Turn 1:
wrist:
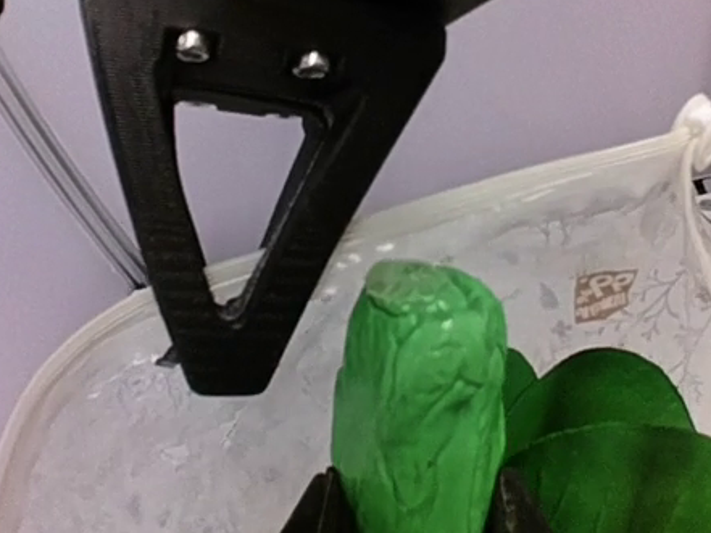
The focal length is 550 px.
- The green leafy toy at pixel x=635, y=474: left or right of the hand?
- Right
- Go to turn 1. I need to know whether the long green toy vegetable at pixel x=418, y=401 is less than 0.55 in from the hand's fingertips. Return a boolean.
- False
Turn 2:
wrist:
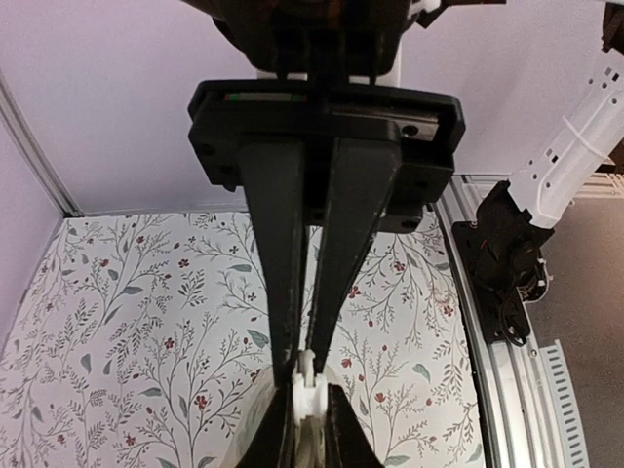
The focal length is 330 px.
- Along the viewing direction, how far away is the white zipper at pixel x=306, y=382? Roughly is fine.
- 3 in
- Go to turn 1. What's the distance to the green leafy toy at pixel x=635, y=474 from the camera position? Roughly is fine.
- 4 in
